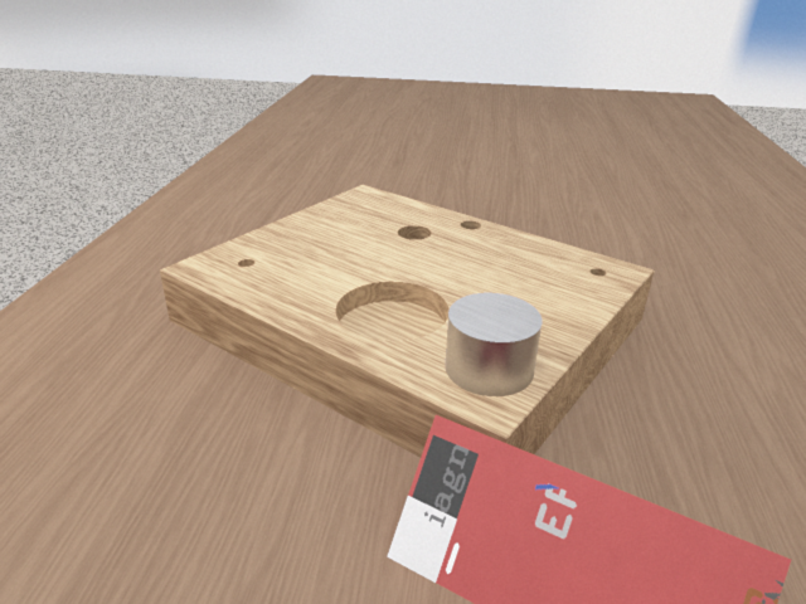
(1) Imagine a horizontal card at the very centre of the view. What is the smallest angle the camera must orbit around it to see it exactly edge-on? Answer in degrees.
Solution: 31
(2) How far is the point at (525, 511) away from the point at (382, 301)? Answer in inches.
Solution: 6.0
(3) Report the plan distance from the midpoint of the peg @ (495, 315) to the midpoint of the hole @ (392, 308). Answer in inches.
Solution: 2.4
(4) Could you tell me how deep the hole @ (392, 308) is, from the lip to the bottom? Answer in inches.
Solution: 0.5
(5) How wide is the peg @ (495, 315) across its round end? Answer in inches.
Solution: 1.5
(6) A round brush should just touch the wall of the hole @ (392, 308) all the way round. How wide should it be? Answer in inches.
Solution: 2.2
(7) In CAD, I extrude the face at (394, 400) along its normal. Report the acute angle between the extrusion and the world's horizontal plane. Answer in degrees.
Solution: 0
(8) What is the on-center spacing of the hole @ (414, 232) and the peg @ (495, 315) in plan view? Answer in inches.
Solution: 5.4
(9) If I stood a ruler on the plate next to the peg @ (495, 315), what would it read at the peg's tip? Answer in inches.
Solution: 1.0
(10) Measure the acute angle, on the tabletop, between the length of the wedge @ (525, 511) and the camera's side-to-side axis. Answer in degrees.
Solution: 31
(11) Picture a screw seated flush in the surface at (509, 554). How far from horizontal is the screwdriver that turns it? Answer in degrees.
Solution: 37
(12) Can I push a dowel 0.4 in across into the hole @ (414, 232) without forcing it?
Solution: yep
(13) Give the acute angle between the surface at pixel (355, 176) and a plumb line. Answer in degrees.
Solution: 90
